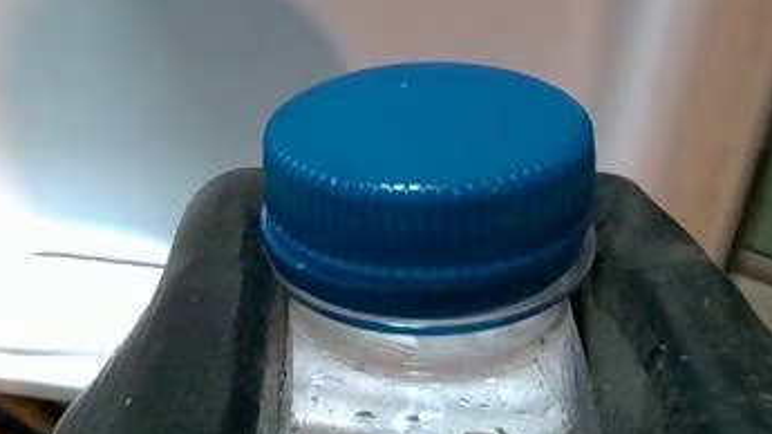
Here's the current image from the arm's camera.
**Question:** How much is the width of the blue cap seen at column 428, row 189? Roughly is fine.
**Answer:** roughly 0.03 m

